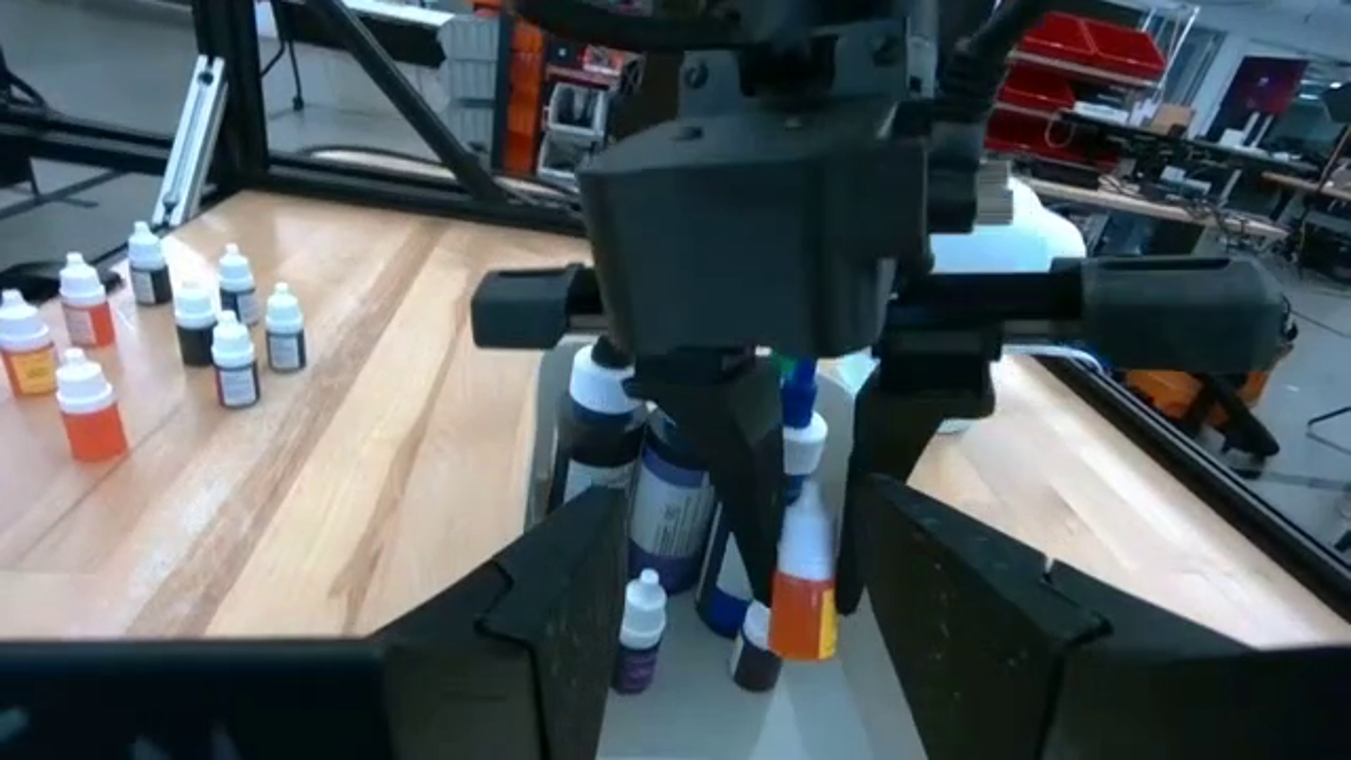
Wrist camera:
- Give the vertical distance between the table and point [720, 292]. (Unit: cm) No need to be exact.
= 18
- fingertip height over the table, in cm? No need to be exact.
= 15
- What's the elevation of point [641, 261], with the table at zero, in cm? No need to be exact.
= 18
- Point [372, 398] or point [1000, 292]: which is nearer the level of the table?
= point [372, 398]
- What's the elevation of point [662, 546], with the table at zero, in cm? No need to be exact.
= 3
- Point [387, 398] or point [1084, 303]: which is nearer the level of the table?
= point [387, 398]
